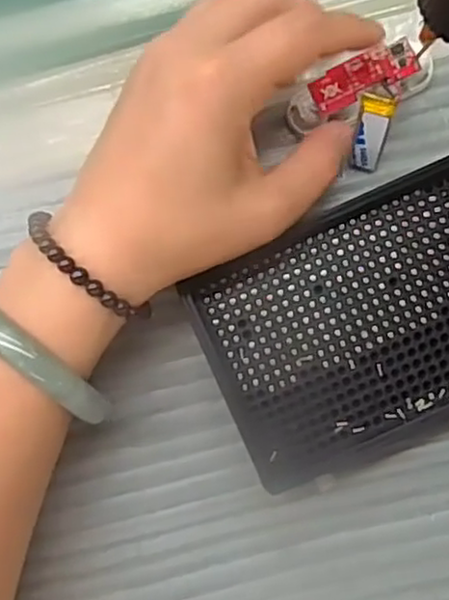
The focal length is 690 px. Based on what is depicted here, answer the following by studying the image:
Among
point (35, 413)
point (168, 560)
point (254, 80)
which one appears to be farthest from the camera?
point (168, 560)

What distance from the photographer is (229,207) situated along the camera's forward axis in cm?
23.7

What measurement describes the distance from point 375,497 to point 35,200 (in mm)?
189

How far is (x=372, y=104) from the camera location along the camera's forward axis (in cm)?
26.2

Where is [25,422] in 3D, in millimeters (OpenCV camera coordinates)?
(-69, 43, 248)

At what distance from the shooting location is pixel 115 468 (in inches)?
11.42

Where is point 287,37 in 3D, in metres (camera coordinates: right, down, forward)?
(0.021, -0.086, 0.223)

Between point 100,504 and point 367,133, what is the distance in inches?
7.26

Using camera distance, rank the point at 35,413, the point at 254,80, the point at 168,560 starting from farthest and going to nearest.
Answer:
the point at 168,560
the point at 35,413
the point at 254,80

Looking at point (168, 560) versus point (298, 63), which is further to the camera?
point (168, 560)

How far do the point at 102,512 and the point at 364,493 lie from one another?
0.354 ft

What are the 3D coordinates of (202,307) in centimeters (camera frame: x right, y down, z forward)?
(-0.8, 0.3, 27.6)

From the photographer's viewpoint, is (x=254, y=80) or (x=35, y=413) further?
(x=35, y=413)

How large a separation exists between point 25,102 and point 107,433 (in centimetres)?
14.5

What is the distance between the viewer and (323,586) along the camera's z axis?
0.934ft

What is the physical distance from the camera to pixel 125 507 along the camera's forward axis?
0.289 metres

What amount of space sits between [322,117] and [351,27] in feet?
0.146

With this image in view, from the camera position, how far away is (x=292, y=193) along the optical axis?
0.803ft

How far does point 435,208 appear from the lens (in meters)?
0.270

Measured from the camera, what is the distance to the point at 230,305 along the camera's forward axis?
276 millimetres

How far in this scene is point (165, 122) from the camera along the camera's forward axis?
22.1cm

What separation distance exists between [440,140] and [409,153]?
14mm

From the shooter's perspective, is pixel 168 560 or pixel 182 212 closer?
pixel 182 212
